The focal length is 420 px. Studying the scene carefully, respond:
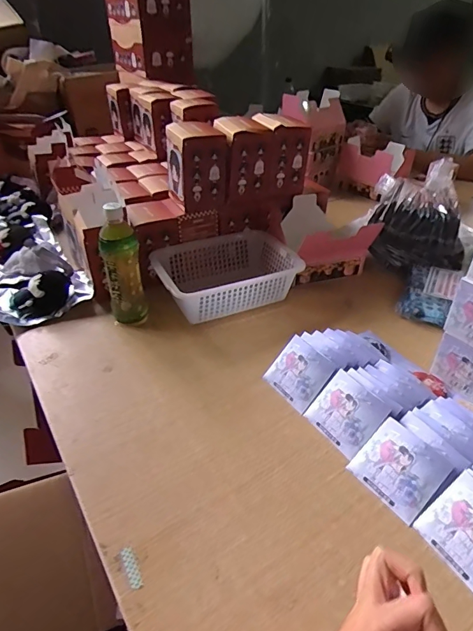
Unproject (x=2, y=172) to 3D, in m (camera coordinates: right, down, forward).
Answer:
(-0.696, -0.425, 1.251)

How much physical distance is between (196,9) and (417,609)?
4.940ft

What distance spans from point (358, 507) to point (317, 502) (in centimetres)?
4.8

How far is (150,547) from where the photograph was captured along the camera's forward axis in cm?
45.7

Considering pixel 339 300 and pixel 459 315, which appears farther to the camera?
pixel 339 300

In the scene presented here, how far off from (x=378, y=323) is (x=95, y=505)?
56.7 cm

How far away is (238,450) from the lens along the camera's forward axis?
557 mm

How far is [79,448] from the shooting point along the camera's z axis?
555 millimetres

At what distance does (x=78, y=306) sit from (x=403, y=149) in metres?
1.021

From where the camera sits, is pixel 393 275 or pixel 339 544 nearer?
pixel 339 544

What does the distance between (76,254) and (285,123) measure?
19.43 inches

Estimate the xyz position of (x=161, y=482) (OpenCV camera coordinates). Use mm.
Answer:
(-93, 207, 523)

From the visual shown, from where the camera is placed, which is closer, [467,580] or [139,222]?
[467,580]

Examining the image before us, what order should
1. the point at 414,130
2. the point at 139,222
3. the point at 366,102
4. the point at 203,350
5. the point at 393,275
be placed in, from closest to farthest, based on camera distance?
the point at 203,350, the point at 139,222, the point at 393,275, the point at 414,130, the point at 366,102

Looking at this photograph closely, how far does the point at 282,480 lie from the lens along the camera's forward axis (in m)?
0.519

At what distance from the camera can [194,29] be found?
4.241ft

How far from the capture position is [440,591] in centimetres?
42.2

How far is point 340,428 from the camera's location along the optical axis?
1.841 feet

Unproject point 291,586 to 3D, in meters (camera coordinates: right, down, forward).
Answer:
(0.056, 0.274, 0.426)

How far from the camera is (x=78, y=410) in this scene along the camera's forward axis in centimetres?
62.2

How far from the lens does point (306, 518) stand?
0.482 meters

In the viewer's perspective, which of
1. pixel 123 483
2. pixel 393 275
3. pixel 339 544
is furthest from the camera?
pixel 393 275

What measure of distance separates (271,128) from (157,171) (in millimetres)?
354
